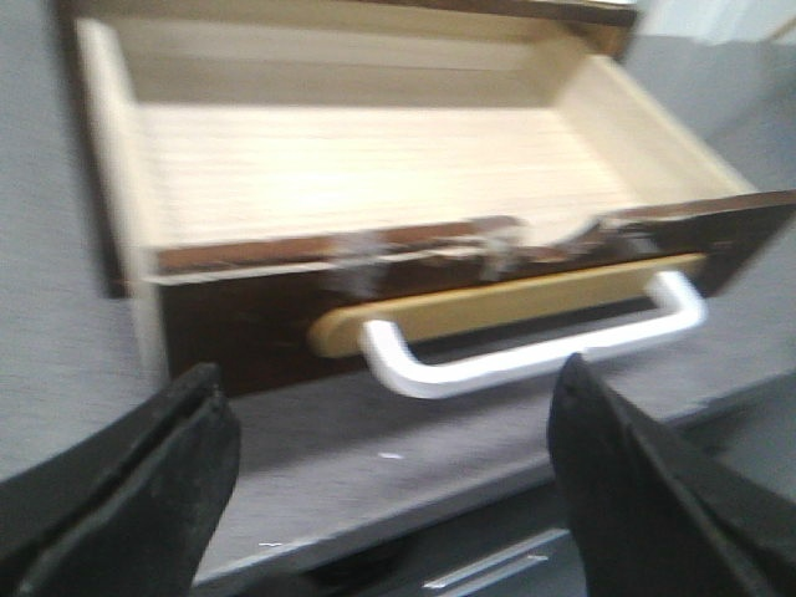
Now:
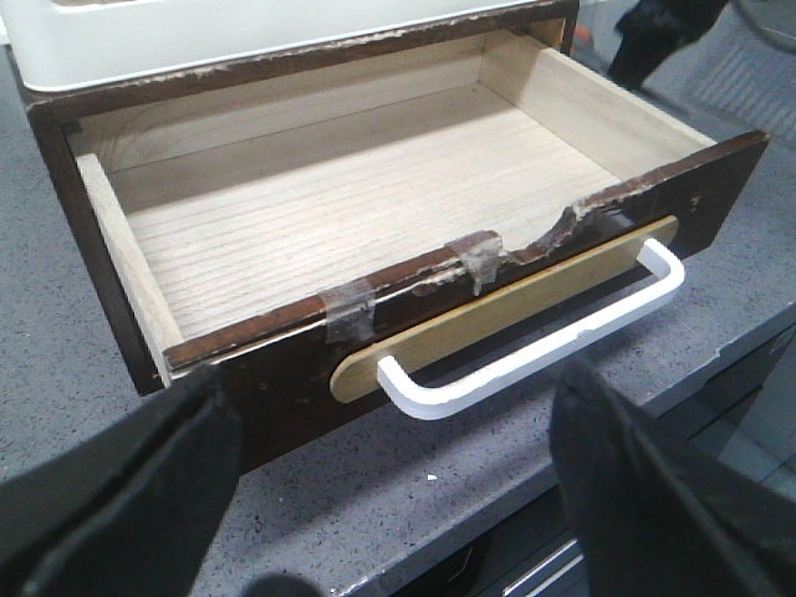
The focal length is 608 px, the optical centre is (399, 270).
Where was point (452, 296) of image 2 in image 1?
[462, 275]
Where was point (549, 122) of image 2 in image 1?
[584, 130]
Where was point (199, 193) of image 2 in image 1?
[211, 103]
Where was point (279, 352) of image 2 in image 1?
[269, 286]
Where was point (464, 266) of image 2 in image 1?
[482, 247]
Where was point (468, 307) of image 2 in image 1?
[475, 291]
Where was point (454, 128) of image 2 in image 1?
[488, 110]
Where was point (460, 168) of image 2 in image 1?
[486, 152]
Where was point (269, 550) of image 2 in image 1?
hidden
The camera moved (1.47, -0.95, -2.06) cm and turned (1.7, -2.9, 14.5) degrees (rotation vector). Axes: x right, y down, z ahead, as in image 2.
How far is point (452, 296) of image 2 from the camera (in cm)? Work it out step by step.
Same point in image 1: (462, 275)
Lens distortion: small
Corrected for the turn = (462, 275) rotated by (-1.7, 2.9, -14.5) degrees = (495, 273)
Parallax in x = 495 - 452 = 43 px
Pixels from centre = 495 - 399 = 96 px
Depth = (focal length · move right - pixels from centre · move ahead) / parallax = (608 · 1.47 - 96 · (-2.06)) / 43 = (893.76 - (-197.76)) / 43 = 1091.52 / 43 = 25.4 cm
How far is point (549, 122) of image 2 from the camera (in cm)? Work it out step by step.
Same point in image 1: (584, 130)
Lens distortion: small
Corrected for the turn = (584, 130) rotated by (-1.7, 2.9, -14.5) degrees = (577, 101)
Parallax in x = 577 - 549 = 28 px
Pixels from centre = 577 - 399 = 178 px
Depth = (focal length · move right - pixels from centre · move ahead) / parallax = (608 · 1.47 - 178 · (-2.06)) / 28 = (893.76 - (-366.68)) / 28 = 1260.44 / 28 = 45.0 cm
